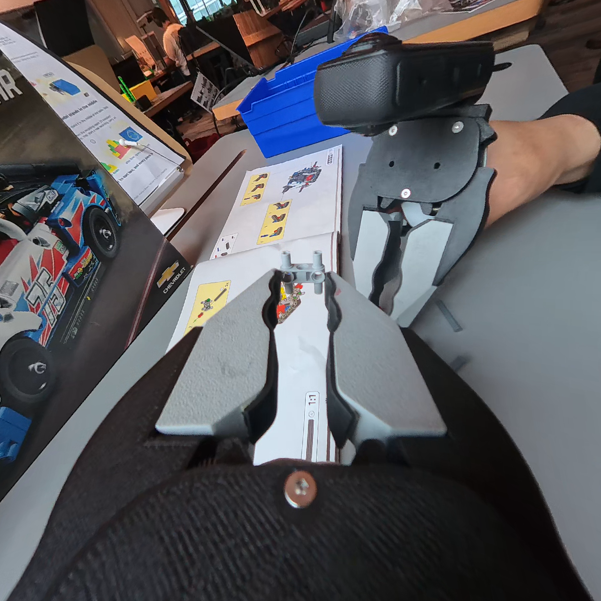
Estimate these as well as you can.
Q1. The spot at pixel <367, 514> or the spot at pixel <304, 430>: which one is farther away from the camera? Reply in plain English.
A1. The more distant is the spot at pixel <304, 430>.

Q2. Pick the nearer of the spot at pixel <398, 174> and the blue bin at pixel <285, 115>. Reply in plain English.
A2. The spot at pixel <398, 174> is closer to the camera.

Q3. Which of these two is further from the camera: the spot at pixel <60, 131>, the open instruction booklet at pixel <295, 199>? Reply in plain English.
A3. The open instruction booklet at pixel <295, 199> is further.

